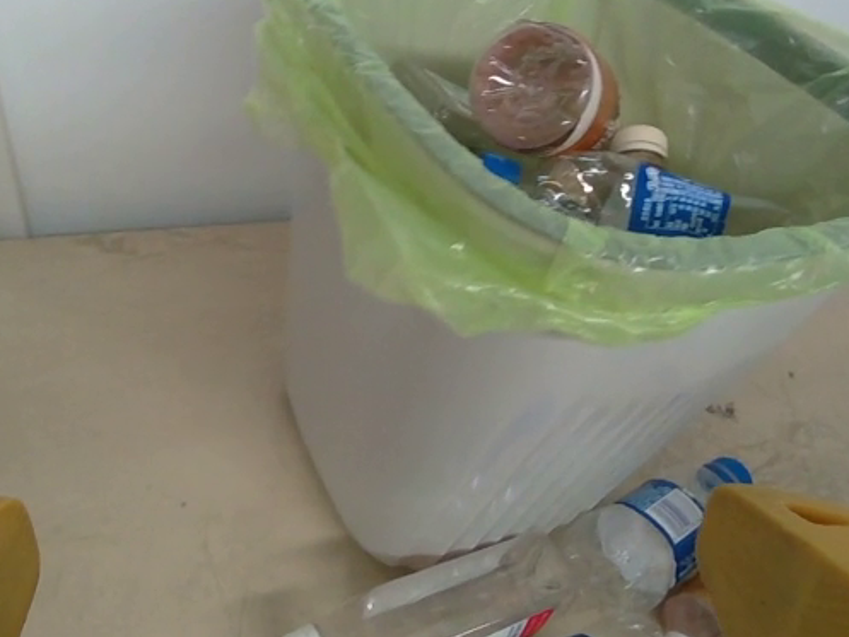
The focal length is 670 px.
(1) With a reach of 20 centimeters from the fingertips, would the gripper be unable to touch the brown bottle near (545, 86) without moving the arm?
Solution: yes
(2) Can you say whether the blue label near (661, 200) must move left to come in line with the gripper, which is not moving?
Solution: yes
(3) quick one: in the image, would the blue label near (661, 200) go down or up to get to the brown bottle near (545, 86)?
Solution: up
